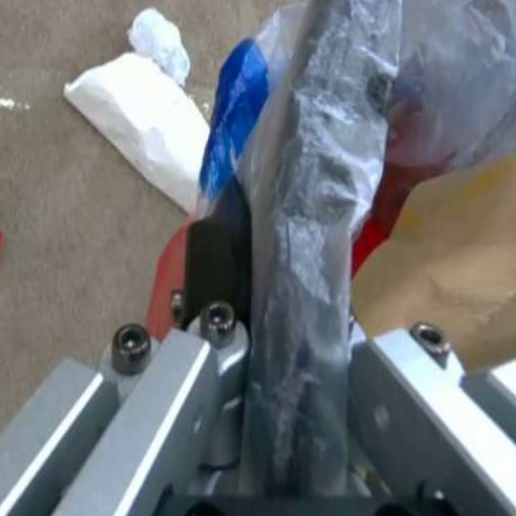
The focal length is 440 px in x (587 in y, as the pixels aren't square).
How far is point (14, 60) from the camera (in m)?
0.49
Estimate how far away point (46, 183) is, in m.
0.47
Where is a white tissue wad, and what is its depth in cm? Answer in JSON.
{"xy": [126, 98], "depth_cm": 50.6}
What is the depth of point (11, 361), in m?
0.41
